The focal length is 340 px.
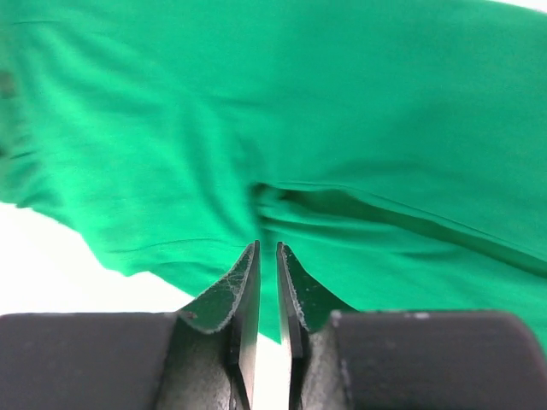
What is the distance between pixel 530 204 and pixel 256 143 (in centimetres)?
13.2

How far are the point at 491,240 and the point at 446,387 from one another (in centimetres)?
15.5

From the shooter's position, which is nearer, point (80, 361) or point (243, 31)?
point (80, 361)

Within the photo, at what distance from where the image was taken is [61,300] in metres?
0.316

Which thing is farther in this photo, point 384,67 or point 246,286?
point 384,67

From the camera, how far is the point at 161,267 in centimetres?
24.1

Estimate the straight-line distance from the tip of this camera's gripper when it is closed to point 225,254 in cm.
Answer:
7.3

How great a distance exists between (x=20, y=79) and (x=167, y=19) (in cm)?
13.5

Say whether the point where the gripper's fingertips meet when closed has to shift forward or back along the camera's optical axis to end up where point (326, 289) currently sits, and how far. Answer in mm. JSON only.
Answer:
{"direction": "back", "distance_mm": 55}

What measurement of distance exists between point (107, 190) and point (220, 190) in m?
0.091

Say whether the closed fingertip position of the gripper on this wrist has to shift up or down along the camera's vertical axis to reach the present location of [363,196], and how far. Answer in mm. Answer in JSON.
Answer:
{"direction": "up", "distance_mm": 26}

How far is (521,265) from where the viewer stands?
0.510ft

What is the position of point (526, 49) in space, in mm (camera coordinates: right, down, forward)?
(101, -61, 130)

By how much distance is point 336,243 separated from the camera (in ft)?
0.594

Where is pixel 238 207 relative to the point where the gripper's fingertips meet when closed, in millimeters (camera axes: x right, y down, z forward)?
(-18, -20, 43)

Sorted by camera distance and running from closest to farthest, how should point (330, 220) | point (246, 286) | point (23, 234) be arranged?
point (246, 286) < point (330, 220) < point (23, 234)

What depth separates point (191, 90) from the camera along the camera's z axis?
0.185 m

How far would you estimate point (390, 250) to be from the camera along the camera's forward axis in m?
0.173

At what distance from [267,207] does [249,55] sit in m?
0.080

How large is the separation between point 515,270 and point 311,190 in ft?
0.343

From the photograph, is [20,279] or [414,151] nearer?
[414,151]

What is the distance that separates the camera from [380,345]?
0.038m

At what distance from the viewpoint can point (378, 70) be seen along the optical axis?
15.2cm

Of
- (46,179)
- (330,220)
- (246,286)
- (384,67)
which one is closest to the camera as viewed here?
(246,286)

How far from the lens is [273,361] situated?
0.243 metres

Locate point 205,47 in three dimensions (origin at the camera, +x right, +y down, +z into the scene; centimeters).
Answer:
(-3.5, -8.3, 17.4)

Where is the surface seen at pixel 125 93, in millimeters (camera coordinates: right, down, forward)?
(-88, -67, 199)
